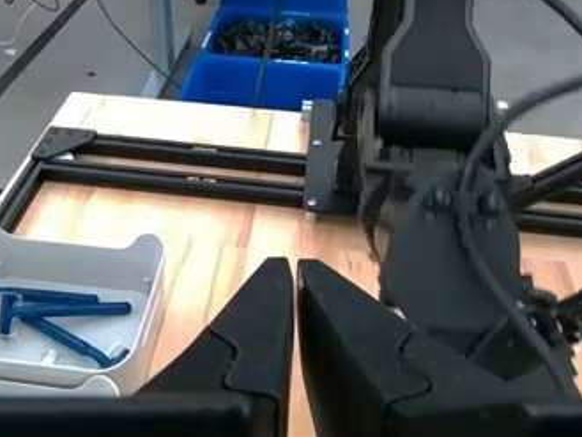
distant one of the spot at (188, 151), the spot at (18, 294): the spot at (188, 151)
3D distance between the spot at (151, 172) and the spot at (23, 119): 1715 millimetres
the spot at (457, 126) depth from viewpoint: 324 millimetres
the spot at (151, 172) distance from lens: 644 millimetres
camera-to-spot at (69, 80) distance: 2306 millimetres
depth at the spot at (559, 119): 2322 millimetres
